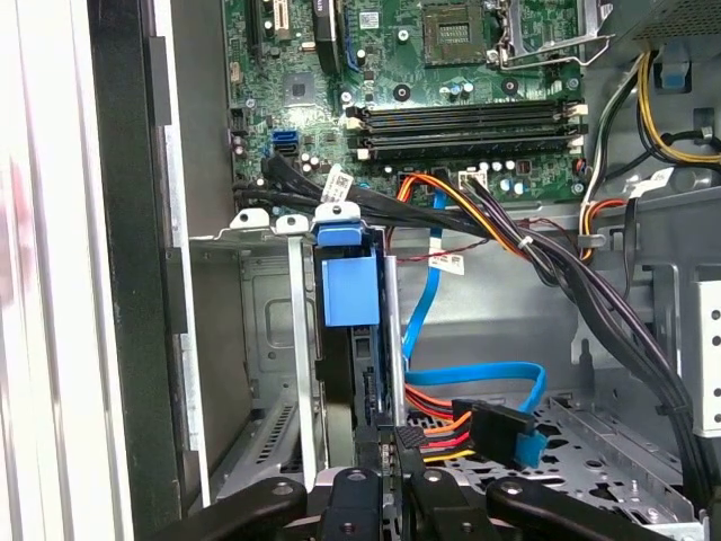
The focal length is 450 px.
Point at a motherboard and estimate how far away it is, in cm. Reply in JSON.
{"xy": [384, 89], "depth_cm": 31.0}
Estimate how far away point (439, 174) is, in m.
0.285
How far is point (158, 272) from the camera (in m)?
0.158
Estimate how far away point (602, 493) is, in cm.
21.3
